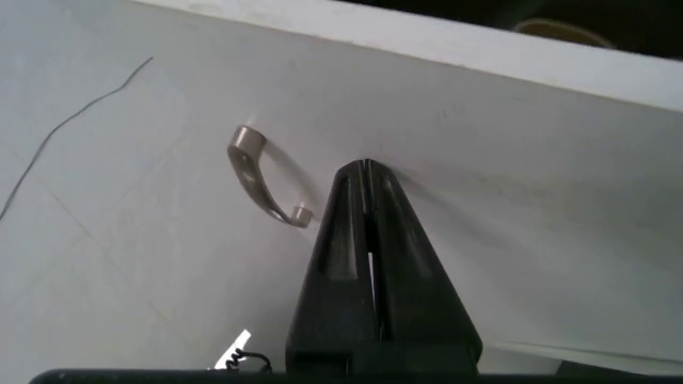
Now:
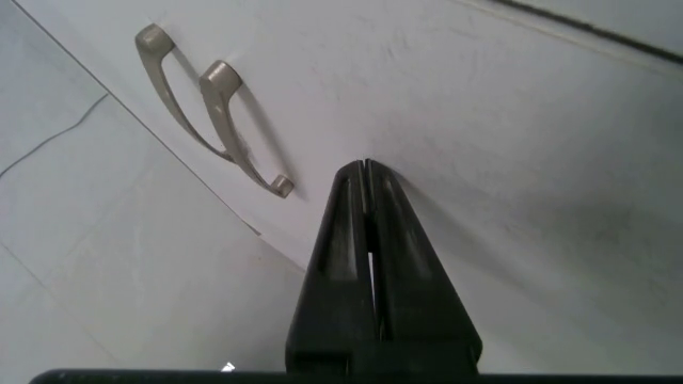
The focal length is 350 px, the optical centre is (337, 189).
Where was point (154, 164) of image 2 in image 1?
[192, 129]
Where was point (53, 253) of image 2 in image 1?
[98, 207]
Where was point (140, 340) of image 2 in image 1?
[175, 292]
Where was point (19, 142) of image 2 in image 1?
[69, 102]
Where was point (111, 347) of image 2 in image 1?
[149, 295]
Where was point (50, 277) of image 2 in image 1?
[95, 229]
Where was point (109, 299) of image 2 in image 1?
[148, 252]
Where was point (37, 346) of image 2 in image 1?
[84, 289]
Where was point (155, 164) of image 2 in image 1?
[193, 129]
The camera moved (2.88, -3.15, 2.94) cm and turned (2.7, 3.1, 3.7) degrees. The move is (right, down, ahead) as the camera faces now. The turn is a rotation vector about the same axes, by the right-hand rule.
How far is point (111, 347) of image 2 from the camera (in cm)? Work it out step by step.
Match in image 1: (149, 295)
Lens distortion: small
Corrected for the turn = (149, 295) rotated by (-2.7, -3.1, -3.7) degrees = (129, 330)
Parallax in x = 129 − 111 = 18 px
Pixels from centre = 129 − 337 = -208 px
Depth = (focal length × move right − pixels from centre × move ahead) / parallax = (350 × 2.88 − (-208) × 2.94) / 18 = (1008 − (-611.52)) / 18 = 1619.52 / 18 = 90.0 cm
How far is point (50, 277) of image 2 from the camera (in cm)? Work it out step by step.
Match in image 1: (95, 229)
Lens distortion: small
Corrected for the turn = (95, 229) rotated by (-2.7, -3.1, -3.7) degrees = (68, 265)
Parallax in x = 68 − 50 = 18 px
Pixels from centre = 68 − 337 = -269 px
Depth = (focal length × move right − pixels from centre × move ahead) / parallax = (350 × 2.88 − (-269) × 2.94) / 18 = (1008 − (-790.86)) / 18 = 1798.86 / 18 = 99.9 cm
